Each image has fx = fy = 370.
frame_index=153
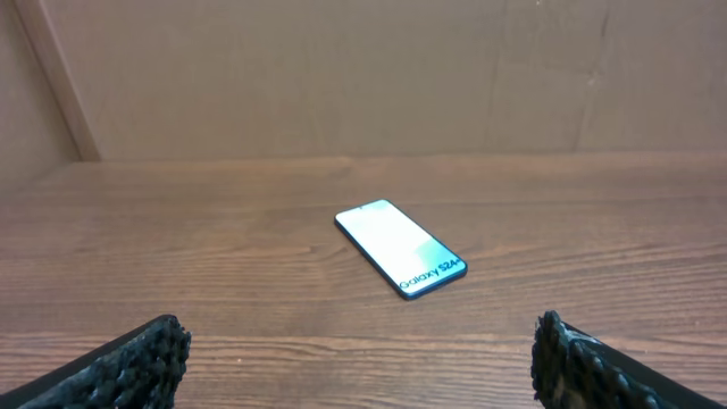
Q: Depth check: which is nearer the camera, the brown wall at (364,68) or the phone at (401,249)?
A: The phone.
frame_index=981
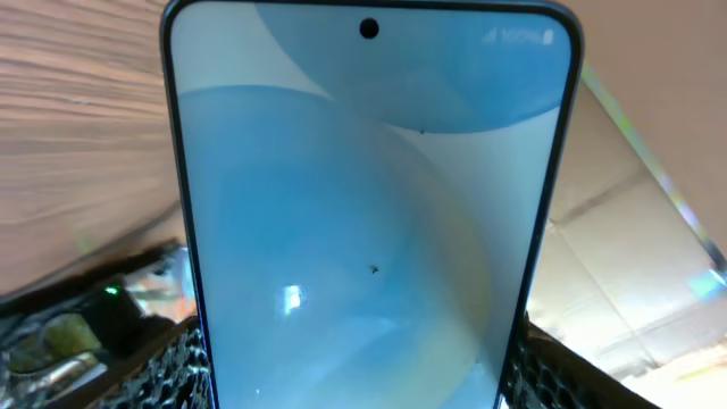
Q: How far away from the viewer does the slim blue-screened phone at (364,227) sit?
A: The camera is 7.9 cm from the slim blue-screened phone at (364,227).
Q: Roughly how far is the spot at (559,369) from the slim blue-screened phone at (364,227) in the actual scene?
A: I get 4.6 cm.
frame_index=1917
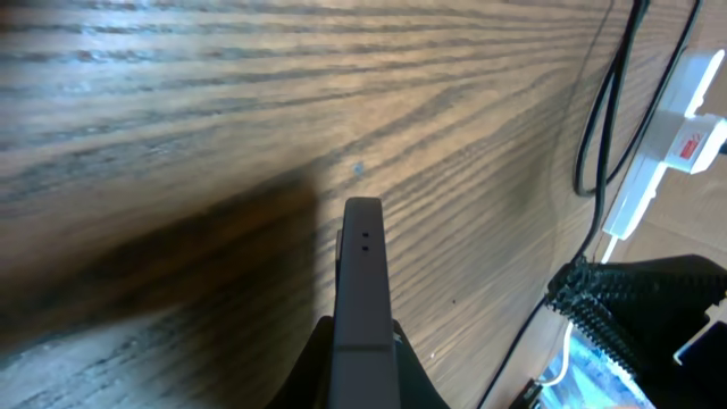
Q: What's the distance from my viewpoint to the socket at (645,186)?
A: 39.8 cm from the camera.
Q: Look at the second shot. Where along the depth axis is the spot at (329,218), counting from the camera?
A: About 7.8 cm.
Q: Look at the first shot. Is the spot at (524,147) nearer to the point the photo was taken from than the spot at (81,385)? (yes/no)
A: No
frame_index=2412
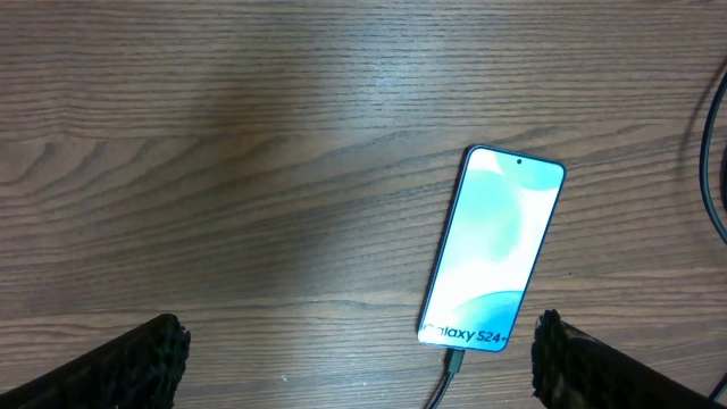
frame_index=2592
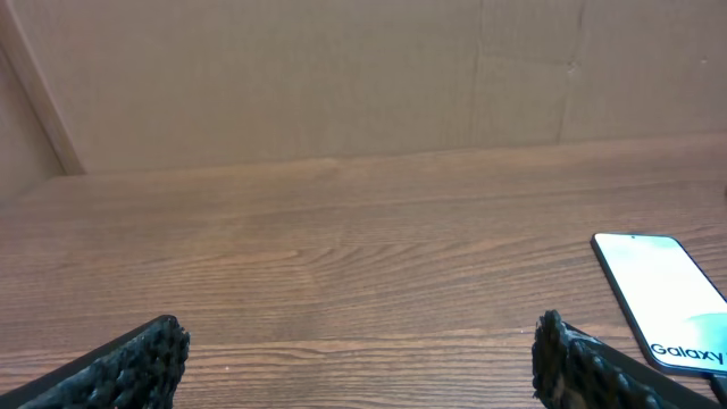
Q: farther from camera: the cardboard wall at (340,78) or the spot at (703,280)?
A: the cardboard wall at (340,78)
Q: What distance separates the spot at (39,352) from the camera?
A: Roughly 30.8 cm from the viewpoint.
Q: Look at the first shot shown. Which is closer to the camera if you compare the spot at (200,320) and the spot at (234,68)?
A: The spot at (200,320) is in front.
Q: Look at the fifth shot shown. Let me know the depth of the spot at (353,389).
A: Close to 25.6 cm.
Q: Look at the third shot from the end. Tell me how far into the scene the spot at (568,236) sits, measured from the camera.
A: Estimated at 33.1 cm.
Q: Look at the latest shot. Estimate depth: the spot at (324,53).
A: Maybe 55.0 cm.
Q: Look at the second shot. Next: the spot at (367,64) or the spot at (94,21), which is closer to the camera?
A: The spot at (367,64) is closer to the camera.
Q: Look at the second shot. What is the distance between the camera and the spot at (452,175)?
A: The depth is 7.4 cm.
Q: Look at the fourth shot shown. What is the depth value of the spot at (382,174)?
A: That's 26.0 cm.
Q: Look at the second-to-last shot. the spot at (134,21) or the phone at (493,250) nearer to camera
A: It's the spot at (134,21).
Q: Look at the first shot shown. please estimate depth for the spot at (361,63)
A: 55.8 cm.
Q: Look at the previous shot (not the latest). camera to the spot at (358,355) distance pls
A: Around 29.7 cm.
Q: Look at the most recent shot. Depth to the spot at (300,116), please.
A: Its depth is about 59.6 cm.
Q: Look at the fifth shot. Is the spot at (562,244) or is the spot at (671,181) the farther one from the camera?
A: The spot at (671,181) is further away.
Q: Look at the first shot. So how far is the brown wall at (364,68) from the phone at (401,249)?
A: Around 31.3 cm, point to point.
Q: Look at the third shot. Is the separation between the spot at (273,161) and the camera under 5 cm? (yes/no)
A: No
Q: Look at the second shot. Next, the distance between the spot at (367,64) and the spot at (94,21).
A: Approximately 18.6 cm.
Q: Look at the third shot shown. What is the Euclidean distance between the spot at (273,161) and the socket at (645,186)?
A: roughly 45.4 cm
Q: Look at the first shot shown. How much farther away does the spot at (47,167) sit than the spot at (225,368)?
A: Close to 34.1 cm.
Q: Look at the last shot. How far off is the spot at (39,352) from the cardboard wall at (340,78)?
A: roughly 47.5 cm
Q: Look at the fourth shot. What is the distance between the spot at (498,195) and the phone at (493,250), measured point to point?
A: 4.2 cm
